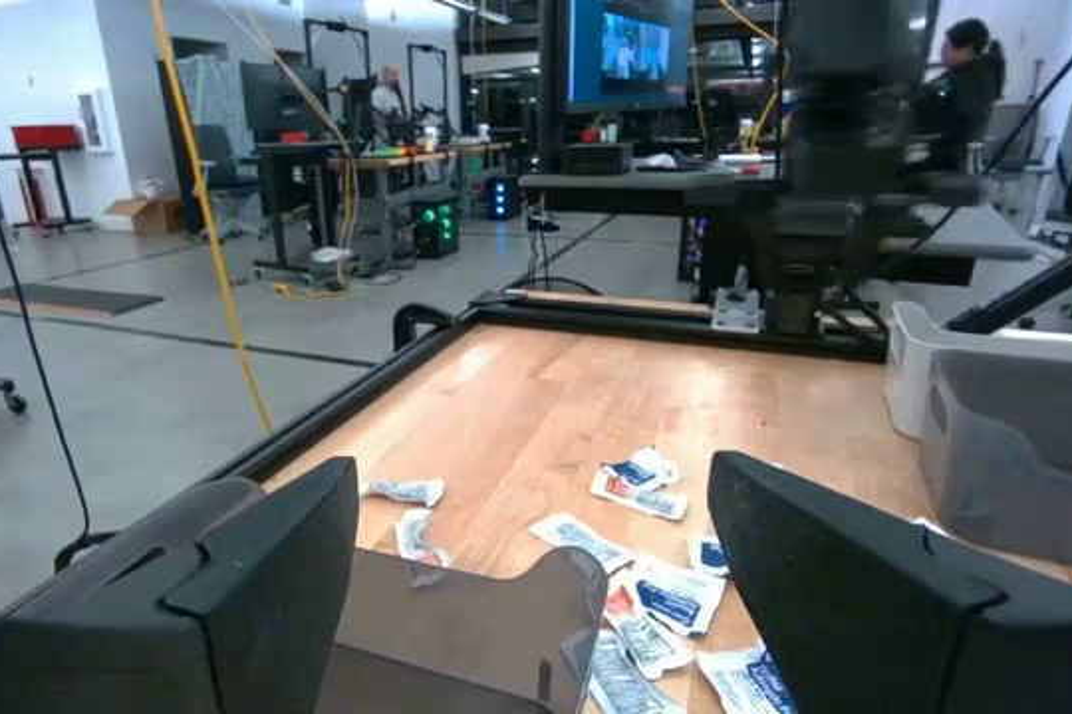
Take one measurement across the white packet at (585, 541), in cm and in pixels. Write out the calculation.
True size ≈ 5.9 cm
Edges: (542, 520), (626, 562)
Size in pixels = √((626 − 542)² + (562 − 520)²) = 94 px
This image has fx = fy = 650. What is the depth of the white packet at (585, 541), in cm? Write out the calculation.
Depth = focal length × true size / size in pixels = 650 × 5.9 / 94 = 40.8 cm
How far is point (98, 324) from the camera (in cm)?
373.4
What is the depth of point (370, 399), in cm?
58.9
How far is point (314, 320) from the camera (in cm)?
366.5
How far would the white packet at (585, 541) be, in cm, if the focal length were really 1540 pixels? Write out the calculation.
Depth = focal length × true size / size in pixels = 1540 × 5.9 / 94 = 96.7 cm
